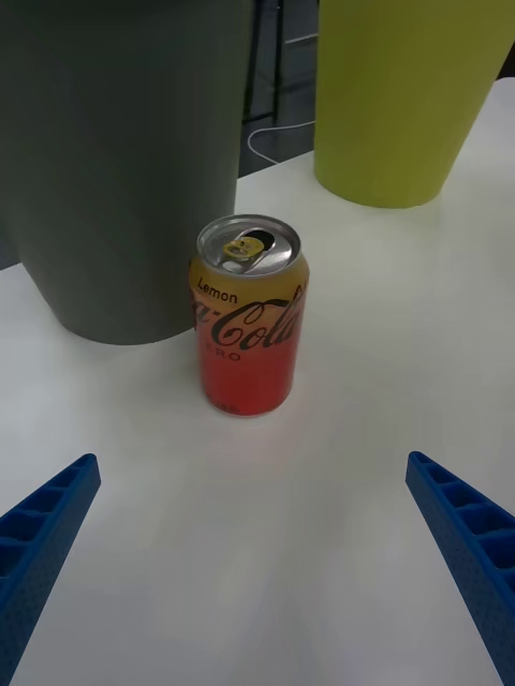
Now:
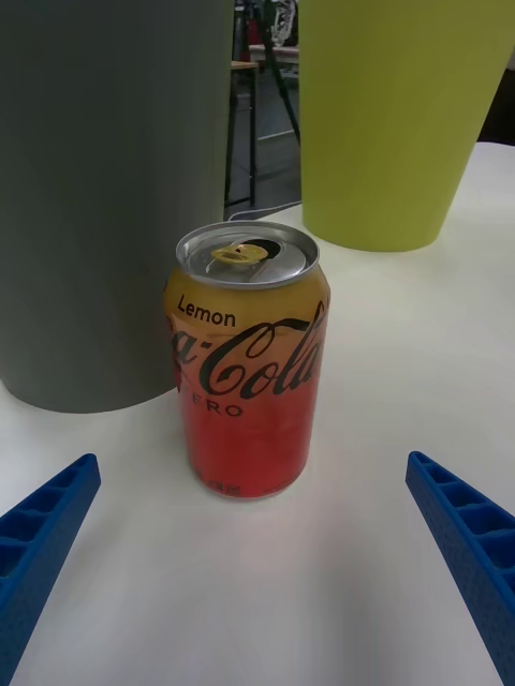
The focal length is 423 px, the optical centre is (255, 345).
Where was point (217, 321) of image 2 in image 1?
[224, 298]
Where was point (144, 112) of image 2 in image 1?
[174, 124]
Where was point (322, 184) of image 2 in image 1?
[332, 140]
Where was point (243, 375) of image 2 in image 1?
[241, 334]
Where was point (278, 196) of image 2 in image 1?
[302, 112]
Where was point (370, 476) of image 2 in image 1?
[337, 406]
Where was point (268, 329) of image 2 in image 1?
[259, 306]
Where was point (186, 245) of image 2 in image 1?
[203, 239]
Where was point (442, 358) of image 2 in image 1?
[414, 314]
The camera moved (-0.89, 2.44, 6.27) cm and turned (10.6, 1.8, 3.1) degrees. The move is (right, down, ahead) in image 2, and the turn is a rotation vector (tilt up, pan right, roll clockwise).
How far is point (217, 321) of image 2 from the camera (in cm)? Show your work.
Match in image 1: (224, 298)
Lens distortion: small
Corrected for the turn = (224, 298) rotated by (-10.6, -1.8, -3.1) degrees = (210, 379)
Disparity in y = 379 − 321 = 58 px
Pixels from centre = 379 − 345 = 34 px
Depth = (focal length × move down − pixels from centre × move ahead) ÷ disparity = (423 × 2.44 − 34 × 6.27) ÷ 58 = (1032.12 − 213.18) ÷ 58 = 818.94 ÷ 58 = 14.1 cm
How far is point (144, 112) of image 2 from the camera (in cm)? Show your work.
Match in image 1: (174, 124)
Lens distortion: small
Corrected for the turn = (174, 124) rotated by (-10.6, -1.8, -3.1) degrees = (157, 219)
Disparity in y = 219 − 112 = 107 px
Pixels from centre = 219 − 345 = -126 px
Depth = (focal length × move down − pixels from centre × move ahead) ÷ disparity = (423 × 2.44 − (-126) × 6.27) ÷ 107 = (1032.12 − (-790.02)) ÷ 107 = 1822.14 ÷ 107 = 17.0 cm
